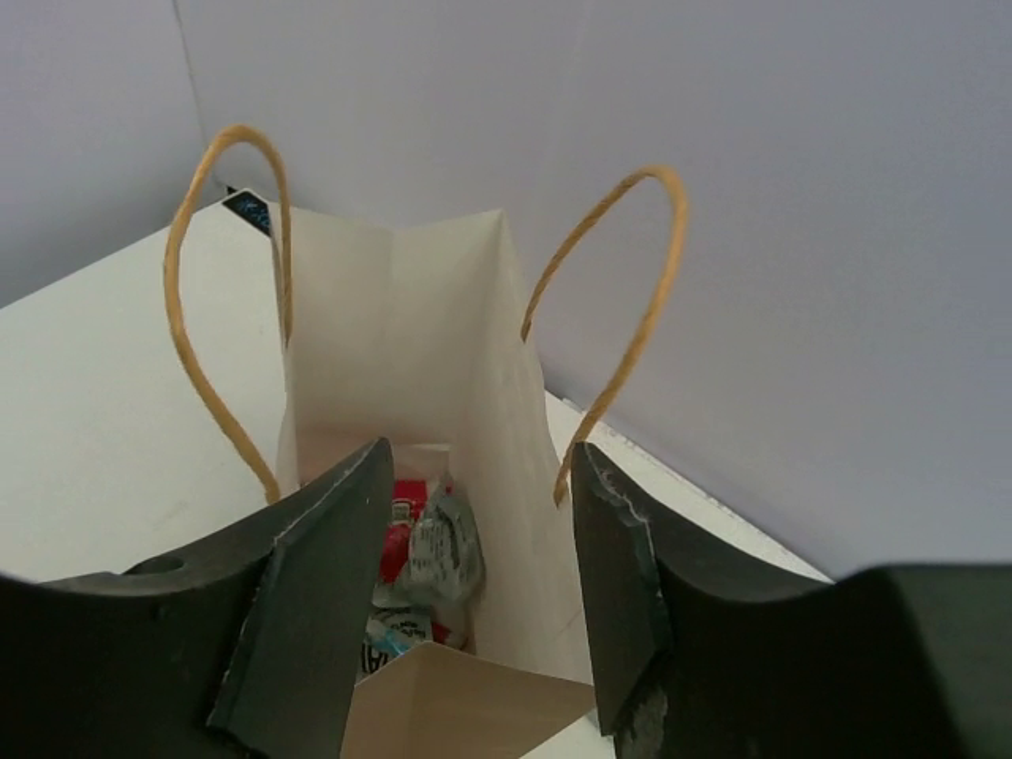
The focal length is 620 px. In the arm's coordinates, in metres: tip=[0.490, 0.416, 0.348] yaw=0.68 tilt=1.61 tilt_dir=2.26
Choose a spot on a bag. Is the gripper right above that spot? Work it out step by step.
Bag: at (405, 324)
Where the gripper would land: (411, 744)
Gap right in the image ≈ -0.030 m
Gap up in the image ≈ 0.158 m
Image right, in the arm's axes = (cos(yaw), sin(yaw)) = (cos(0.68), sin(0.68)) = (0.778, 0.629)
Image up, in the arm's axes = (-sin(yaw), cos(yaw)) = (-0.629, 0.778)
Move = gap right × image right + gap up × image up = -0.030 × (0.778, 0.629) + 0.158 × (-0.629, 0.778) = (-0.123, 0.104) m
New position = tip + move = (0.490, 0.416) + (-0.123, 0.104) = (0.367, 0.520) m
Length of the move = √((-0.123)² + 0.104²) = 0.161 m
Lined up (within 0.02 m)? 0.161 ≥ 0.02, so no
